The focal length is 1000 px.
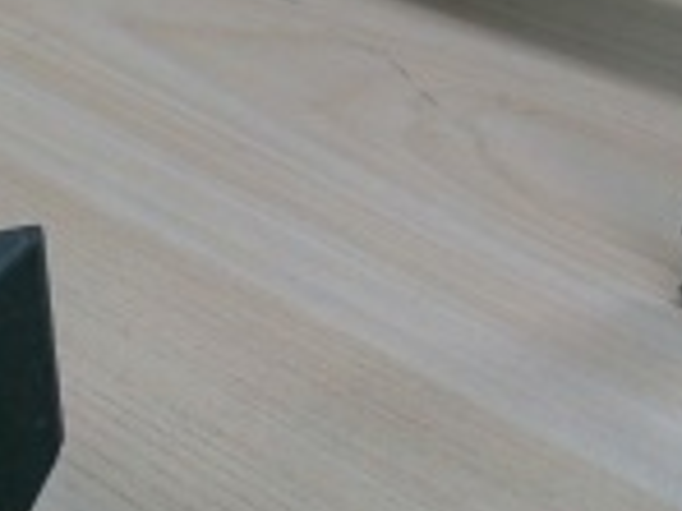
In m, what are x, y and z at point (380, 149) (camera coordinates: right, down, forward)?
(0.005, -0.014, 0.128)

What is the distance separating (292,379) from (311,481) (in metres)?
0.01

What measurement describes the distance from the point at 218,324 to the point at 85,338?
0.01 m

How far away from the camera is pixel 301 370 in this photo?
0.10 metres

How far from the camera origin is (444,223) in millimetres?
117

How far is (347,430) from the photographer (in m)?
0.10

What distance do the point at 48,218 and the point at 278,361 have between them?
35 mm

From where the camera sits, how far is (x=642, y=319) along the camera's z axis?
0.11 meters

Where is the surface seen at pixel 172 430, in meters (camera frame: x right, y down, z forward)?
(-0.015, 0.016, 0.094)

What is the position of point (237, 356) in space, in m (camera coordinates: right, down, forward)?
(-0.010, 0.010, 0.101)

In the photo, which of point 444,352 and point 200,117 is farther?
point 200,117

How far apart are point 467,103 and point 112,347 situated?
0.200 ft

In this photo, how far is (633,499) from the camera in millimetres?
89

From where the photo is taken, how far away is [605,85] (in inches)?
5.53

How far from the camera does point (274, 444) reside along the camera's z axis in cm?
9.3

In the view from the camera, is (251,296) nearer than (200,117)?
Yes

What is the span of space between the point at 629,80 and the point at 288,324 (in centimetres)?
6.8

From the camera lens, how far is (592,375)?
0.10 metres

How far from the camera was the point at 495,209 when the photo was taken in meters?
0.12
